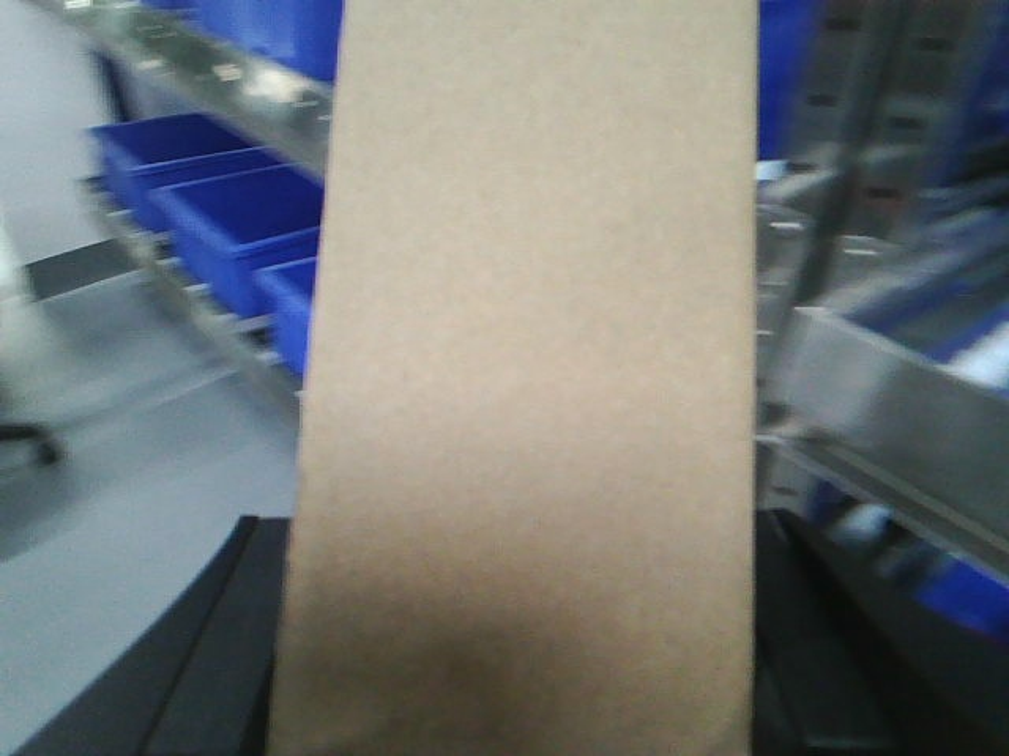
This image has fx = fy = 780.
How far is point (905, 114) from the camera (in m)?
0.552
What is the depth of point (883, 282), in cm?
58.4
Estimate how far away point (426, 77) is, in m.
0.090
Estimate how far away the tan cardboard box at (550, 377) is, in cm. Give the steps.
True span ≈ 4.9 cm
Endpoints: (309, 376), (752, 379)
Span in the image = √((752 − 309)² + (379 − 376)²) = 443 px
Depth = focal length × true span / span in the image = 780 × 4.9 / 443 = 8.6 cm
